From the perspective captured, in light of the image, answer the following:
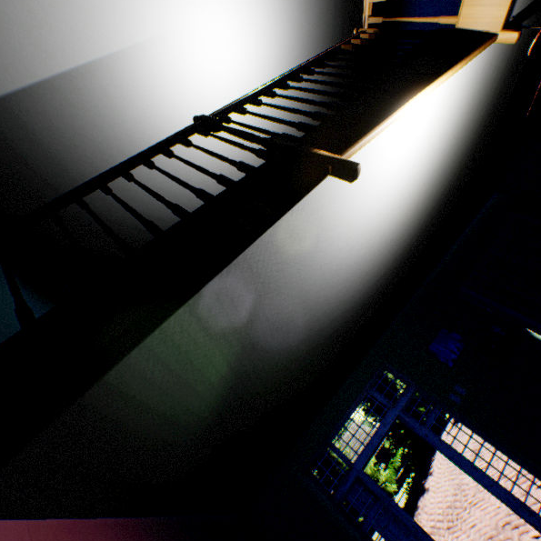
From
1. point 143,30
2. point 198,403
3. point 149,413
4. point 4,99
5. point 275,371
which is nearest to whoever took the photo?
point 149,413

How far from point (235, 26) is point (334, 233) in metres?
4.19

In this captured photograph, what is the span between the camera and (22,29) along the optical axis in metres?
2.90

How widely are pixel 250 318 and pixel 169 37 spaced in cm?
413

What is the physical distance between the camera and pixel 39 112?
3.30m

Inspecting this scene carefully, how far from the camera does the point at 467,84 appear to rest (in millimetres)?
2794

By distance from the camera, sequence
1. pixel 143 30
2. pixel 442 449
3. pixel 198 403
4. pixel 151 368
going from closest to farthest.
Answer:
pixel 151 368, pixel 198 403, pixel 143 30, pixel 442 449

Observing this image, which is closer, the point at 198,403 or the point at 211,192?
the point at 198,403

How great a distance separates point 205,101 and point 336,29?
3.48 m

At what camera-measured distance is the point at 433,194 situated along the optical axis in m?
3.79

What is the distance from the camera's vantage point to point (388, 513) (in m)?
4.82

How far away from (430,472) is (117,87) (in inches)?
636

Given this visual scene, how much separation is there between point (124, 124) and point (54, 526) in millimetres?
4261

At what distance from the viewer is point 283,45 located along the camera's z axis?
16.9 ft

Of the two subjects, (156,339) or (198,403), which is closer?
(156,339)

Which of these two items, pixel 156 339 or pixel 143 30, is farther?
pixel 143 30

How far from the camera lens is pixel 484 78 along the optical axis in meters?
3.05

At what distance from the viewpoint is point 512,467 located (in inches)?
256

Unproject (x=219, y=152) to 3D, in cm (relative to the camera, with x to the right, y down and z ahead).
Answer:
(-94, -218, 530)

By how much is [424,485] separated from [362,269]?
13143 mm

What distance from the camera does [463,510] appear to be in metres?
7.48

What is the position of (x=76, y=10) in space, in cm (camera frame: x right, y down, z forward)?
(-214, -287, 311)

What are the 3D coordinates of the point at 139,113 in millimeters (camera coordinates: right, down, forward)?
(-1859, -2229, 4046)
